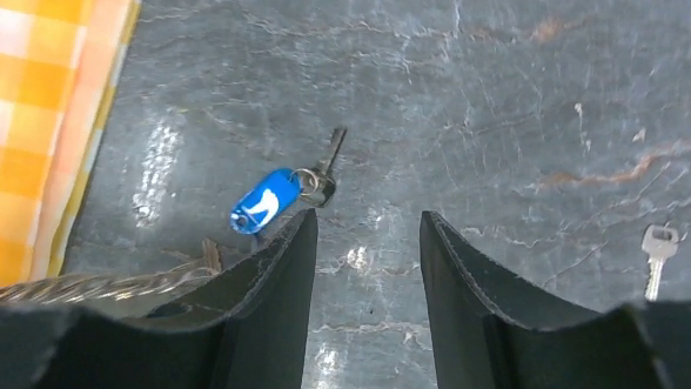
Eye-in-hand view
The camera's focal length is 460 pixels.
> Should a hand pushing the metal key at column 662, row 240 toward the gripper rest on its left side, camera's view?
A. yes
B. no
B
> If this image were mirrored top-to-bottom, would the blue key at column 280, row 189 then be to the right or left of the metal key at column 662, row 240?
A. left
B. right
A
